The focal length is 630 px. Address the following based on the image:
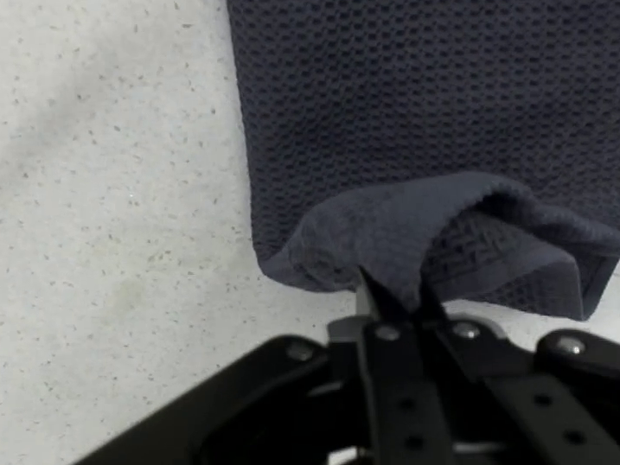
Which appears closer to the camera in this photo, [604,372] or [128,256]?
[604,372]

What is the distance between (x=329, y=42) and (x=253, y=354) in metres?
0.176

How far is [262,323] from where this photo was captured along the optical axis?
1.145 feet

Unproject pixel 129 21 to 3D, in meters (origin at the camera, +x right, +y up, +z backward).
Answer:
(-0.077, 0.089, -0.264)

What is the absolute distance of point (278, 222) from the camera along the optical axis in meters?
0.305

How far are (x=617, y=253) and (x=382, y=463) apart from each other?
27.2 cm

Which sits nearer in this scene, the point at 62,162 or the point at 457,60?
the point at 457,60

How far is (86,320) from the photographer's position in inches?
13.58

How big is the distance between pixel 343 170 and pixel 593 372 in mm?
190

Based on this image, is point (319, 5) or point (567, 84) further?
point (567, 84)

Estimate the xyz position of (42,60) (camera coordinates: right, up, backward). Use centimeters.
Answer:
(-11.7, 7.5, -27.1)

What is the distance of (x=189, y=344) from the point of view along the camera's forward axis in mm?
355

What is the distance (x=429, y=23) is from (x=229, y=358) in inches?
8.23

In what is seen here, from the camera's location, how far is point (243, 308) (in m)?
0.343

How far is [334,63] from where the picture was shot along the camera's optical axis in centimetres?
26.6

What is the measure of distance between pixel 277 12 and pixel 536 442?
8.20 inches

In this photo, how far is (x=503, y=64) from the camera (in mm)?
275

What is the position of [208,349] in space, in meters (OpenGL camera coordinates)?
(-0.058, -0.067, -0.358)

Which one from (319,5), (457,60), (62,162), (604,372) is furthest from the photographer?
(62,162)

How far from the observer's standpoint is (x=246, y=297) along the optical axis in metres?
0.340

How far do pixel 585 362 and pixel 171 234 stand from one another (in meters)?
0.236

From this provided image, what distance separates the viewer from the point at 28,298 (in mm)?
336

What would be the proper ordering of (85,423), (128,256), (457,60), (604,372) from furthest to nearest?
(85,423), (128,256), (457,60), (604,372)
